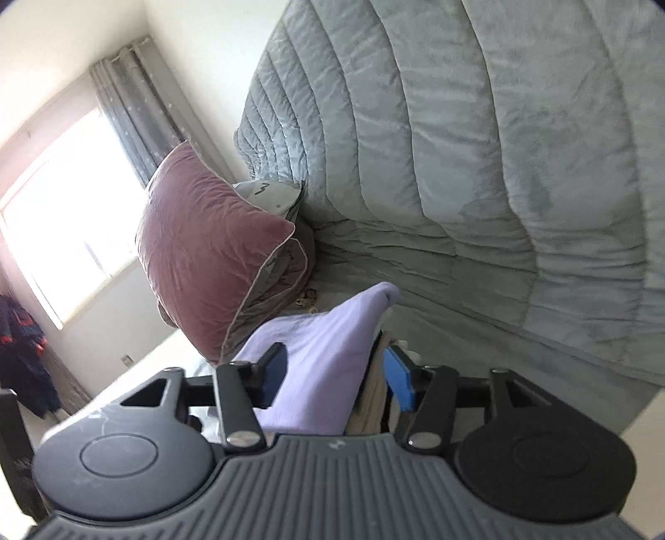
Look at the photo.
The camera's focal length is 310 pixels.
From this vantage point, how far off is pixel 434,24? I need it in cm. Leave out the unit. Answer: 26.9
What's the length of the vector from pixel 73,327 to pixel 396,134? I need it in cm. Leave out the unit. Answer: 287.2
Pixel 367,261 and pixel 335,67: distance? I need it in cm. Leave out the unit. Answer: 42.4
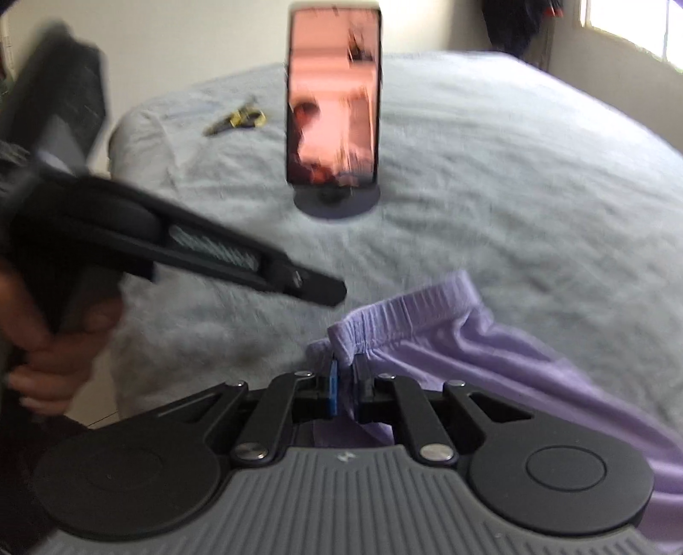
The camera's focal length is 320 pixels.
From this vantage point, how far off is pixel 468,353? I need it in cm. Leave out the unit. Answer: 15.4
What's the length of the vector from pixel 508,392 to pixel 468,353? I need it in cm. Leave out the unit. Answer: 3.0
Pixel 483,61 and pixel 479,172: distance? I need it in cm. Leave out the unit. Answer: 120.1
